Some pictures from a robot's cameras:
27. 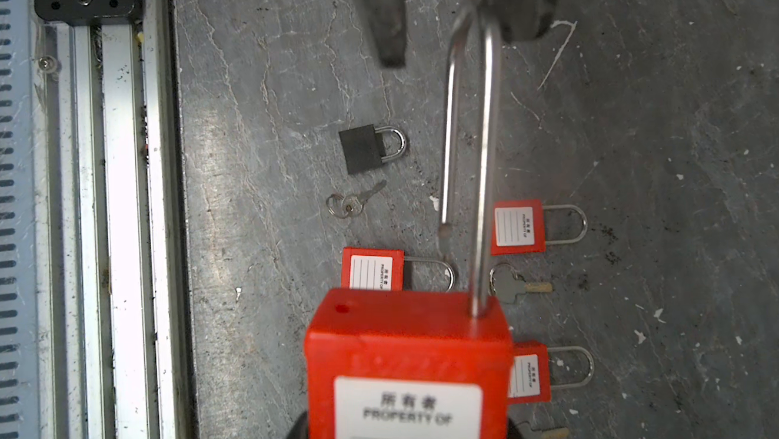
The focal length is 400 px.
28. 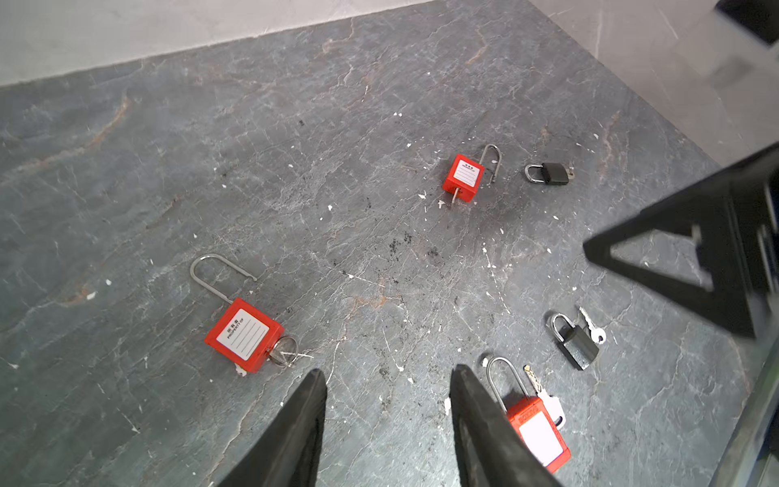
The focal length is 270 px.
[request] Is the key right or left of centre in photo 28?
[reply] right
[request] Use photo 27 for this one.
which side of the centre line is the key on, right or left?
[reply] right
